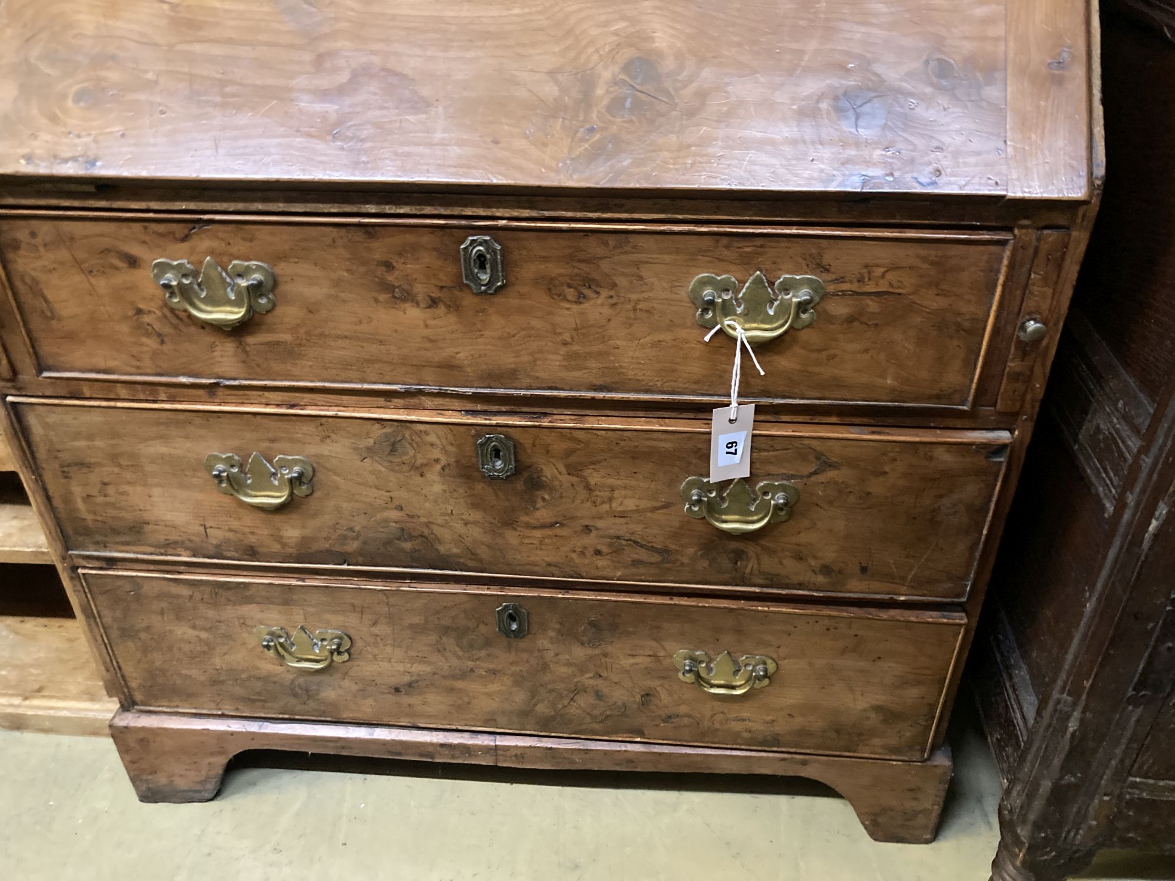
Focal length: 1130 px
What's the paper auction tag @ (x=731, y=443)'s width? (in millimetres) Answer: 31 millimetres
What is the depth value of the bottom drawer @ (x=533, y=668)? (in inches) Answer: 40.5 inches
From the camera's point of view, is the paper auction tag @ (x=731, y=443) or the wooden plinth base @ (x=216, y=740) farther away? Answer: the wooden plinth base
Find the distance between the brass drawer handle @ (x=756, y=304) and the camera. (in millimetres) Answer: 824 millimetres
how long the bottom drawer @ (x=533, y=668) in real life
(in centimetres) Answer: 75.8 centimetres
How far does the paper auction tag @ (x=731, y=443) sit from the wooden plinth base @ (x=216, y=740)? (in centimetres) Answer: 59.0 centimetres
